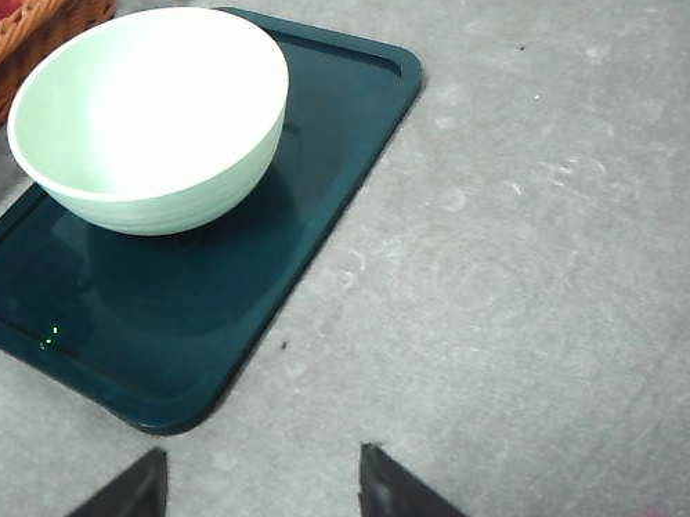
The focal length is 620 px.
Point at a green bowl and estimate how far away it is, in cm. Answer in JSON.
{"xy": [145, 125], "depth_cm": 34.6}
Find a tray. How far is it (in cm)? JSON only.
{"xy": [145, 324], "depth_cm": 29.7}
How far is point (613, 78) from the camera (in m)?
0.349
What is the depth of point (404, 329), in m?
0.284
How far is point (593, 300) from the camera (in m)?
0.280
